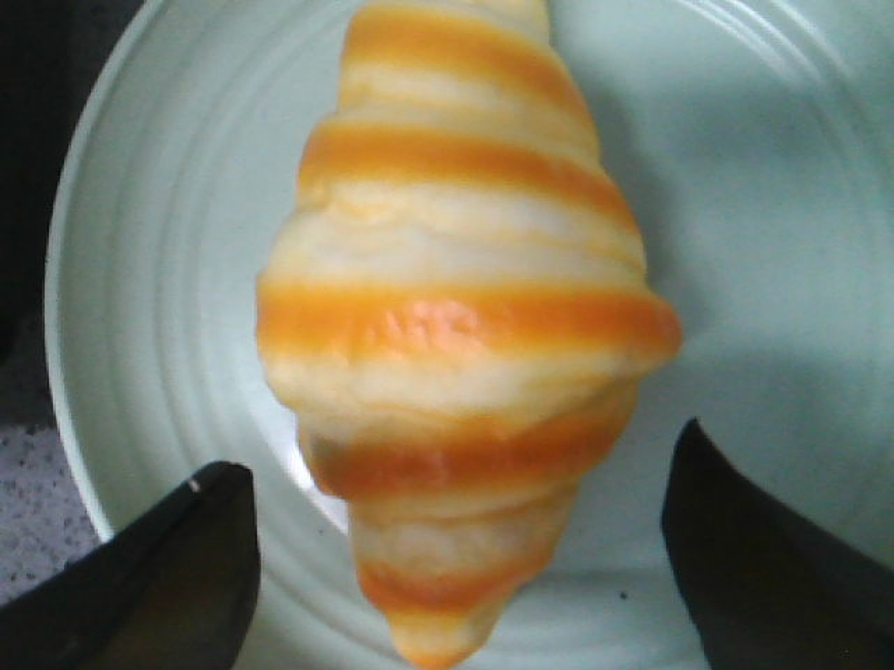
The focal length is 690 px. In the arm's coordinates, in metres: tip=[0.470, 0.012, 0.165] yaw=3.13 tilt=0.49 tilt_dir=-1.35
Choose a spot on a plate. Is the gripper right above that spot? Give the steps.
Plate: pixel (746, 112)
Where the gripper would land: (460, 506)
Error right in the image ≈ 0.062 m
Error up in the image ≈ 0.081 m
Image right, in the arm's axes = (cos(yaw), sin(yaw)) = (cos(3.13), sin(3.13)) = (-1.000, 0.012)
Image up, in the arm's axes = (-sin(yaw), cos(yaw)) = (-0.012, -1.000)
Move = error right × image right + error up × image up = 0.062 × (-1.000, 0.012) + 0.081 × (-0.012, -1.000) = (-0.063, -0.080) m
Goal = tip + move = (0.470, 0.012) + (-0.063, -0.080) = (0.407, -0.068) m
Distance to move = √((-0.063)² + (-0.080)²) = 0.102 m
Lined up (within 0.02 m)? 0.102 ≥ 0.02, so no
